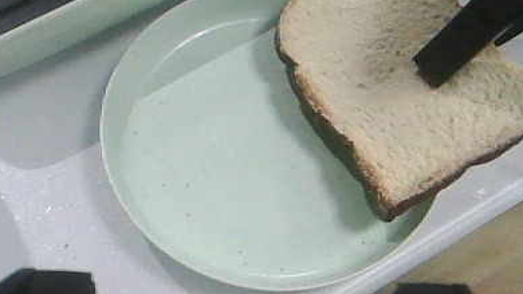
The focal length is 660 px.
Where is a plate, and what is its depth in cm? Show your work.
Location: (219, 168)
Edge pixels: (159, 18), (327, 284)
Size in the image = √((327 - 159)² + (284 - 18)²) = 315 px
Physical size ≈ 17.4 cm
Distance = focal length · physical size / size in the image = 660 · 17.4 / 315 = 36.5 cm
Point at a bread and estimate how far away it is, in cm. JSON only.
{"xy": [353, 27], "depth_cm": 35.8}
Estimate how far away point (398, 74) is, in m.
0.34
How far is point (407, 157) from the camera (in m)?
0.32
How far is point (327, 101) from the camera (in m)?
0.34
